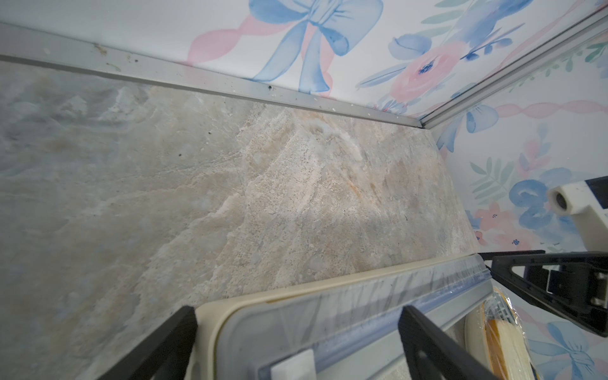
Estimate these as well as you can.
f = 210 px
Input: Check the wrist cam and decide if the hand goes up or down to aim at the plastic wrap at column 497, row 343.
Output: Down.
Input: gripper to the plastic wrap at column 497, row 343: go left or go right?
Output: Right.
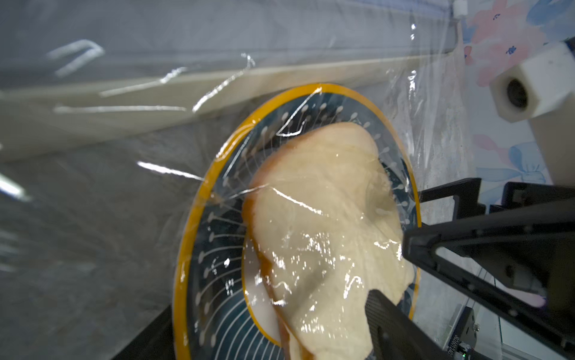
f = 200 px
Input: gripper to the plate at column 224, row 315: go left or go right?
Output: Left.
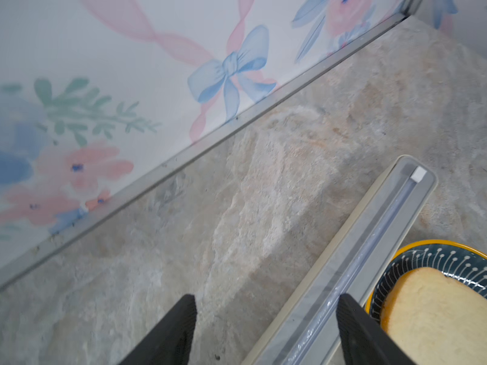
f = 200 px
Input: gripper to the plate at column 465, row 265: go left or go right?
Output: Right.
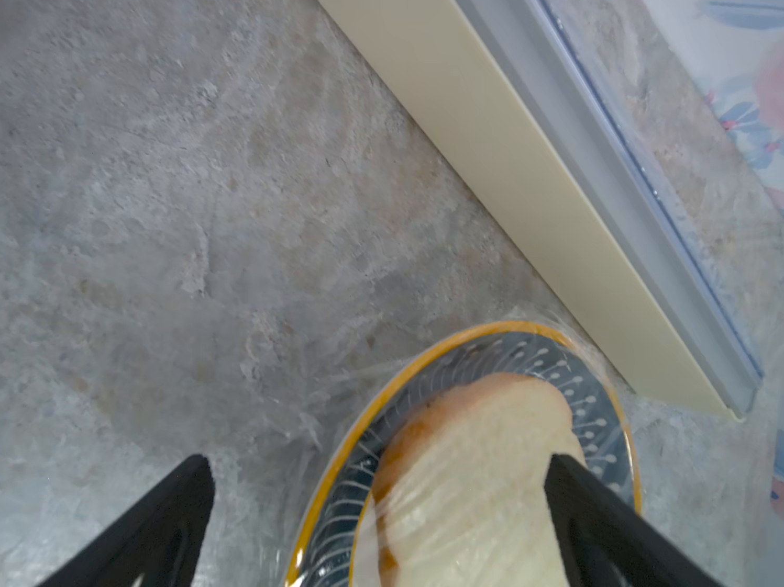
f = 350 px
Input: gripper to the bread at column 465, row 529: go left or go right?
Output: Right.
